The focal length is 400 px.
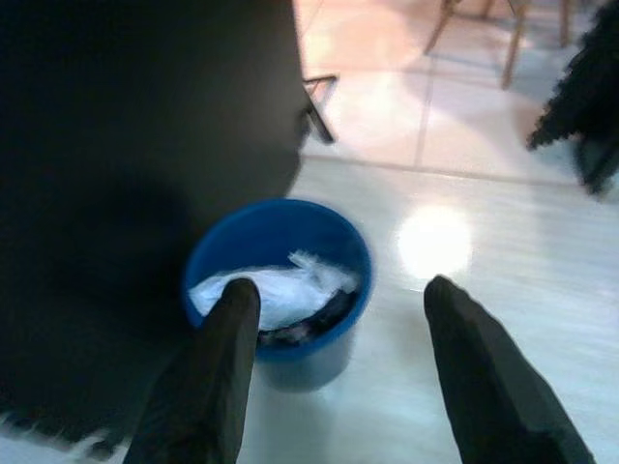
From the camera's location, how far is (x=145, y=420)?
66 millimetres

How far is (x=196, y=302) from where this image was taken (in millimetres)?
556

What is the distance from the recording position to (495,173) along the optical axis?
101.1 cm

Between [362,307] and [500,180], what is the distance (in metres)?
0.657

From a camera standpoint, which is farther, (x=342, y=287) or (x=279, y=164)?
(x=279, y=164)

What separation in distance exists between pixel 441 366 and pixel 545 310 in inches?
32.49

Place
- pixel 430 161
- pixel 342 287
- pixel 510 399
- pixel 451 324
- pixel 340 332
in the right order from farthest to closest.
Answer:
pixel 430 161, pixel 342 287, pixel 340 332, pixel 451 324, pixel 510 399

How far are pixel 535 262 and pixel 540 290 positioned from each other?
0.225 ft

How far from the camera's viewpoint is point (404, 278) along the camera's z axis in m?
0.848

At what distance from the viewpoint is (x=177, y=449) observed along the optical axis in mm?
63

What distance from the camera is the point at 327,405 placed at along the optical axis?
71.2 centimetres

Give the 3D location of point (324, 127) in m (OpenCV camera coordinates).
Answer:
(0.034, -0.299, 1.138)

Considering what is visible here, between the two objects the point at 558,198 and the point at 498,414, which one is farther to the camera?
the point at 558,198

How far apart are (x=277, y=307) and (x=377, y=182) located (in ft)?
1.834

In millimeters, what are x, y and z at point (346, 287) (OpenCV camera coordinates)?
(57, 94, 660)

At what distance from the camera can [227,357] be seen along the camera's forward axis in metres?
0.073

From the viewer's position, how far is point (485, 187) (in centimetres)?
98.6

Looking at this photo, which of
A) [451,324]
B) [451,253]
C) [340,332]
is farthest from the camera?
[451,253]

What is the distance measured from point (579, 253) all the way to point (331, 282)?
1.901 feet

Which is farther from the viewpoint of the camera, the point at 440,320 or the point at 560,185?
the point at 560,185

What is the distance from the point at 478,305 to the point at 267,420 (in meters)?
0.704

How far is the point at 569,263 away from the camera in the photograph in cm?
84.0

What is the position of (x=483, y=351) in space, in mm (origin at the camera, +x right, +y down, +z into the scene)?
(32, 22, 74)
